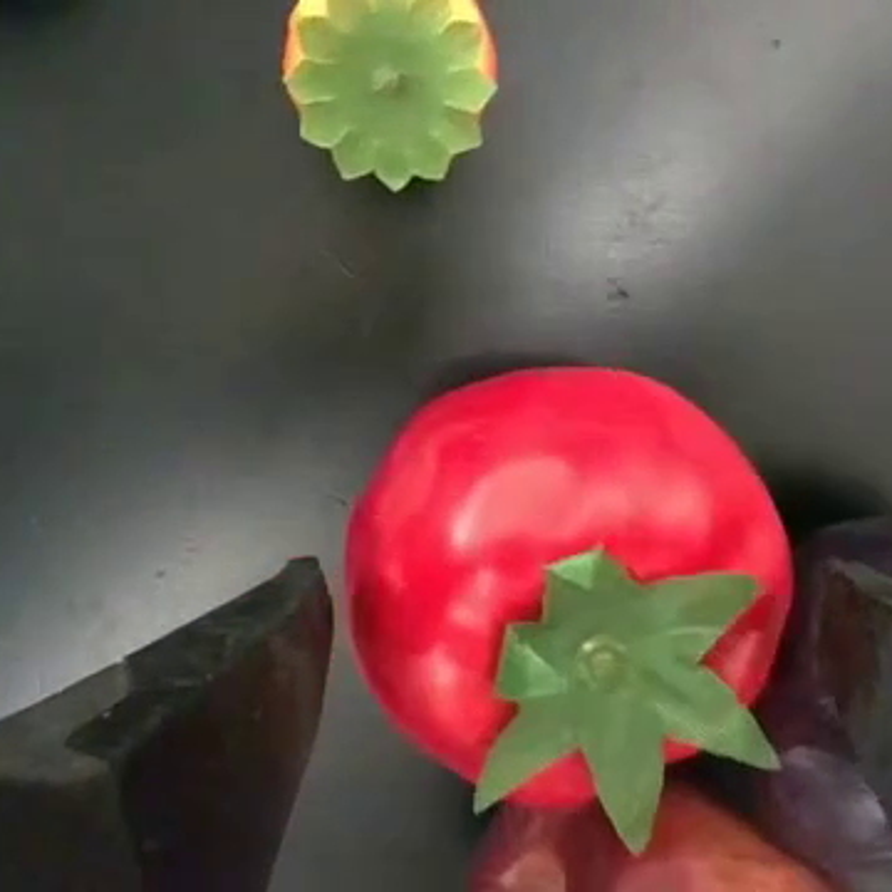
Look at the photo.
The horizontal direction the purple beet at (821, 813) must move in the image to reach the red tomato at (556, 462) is left.
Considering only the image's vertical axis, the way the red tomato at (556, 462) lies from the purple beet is up.
